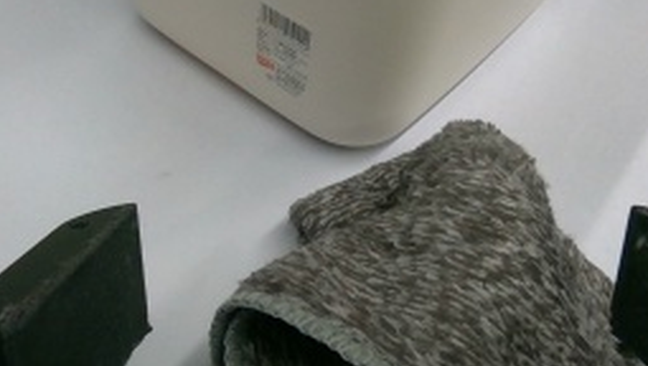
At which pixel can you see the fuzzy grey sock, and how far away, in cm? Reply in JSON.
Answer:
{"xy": [440, 308], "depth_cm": 12.0}

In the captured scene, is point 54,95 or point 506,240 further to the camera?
point 54,95

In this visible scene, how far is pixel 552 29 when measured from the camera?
0.341 metres

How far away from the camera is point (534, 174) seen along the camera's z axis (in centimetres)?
15.6

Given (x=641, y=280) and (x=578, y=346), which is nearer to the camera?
(x=641, y=280)

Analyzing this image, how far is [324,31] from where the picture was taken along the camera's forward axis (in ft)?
0.667

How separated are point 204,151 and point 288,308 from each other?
5.59 inches

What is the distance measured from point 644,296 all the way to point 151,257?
0.561 ft

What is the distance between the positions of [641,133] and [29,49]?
318 millimetres

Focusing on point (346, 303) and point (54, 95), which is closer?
point (346, 303)

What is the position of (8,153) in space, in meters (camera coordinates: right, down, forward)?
(-0.134, -0.012, 0.235)

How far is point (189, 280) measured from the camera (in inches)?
8.19

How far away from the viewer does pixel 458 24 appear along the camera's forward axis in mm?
229

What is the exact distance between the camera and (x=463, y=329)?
116mm

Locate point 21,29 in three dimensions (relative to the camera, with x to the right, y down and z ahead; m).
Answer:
(-0.155, -0.079, 0.285)

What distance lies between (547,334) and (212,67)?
0.666 feet

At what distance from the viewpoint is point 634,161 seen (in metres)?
0.276

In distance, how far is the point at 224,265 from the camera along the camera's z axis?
0.214 meters
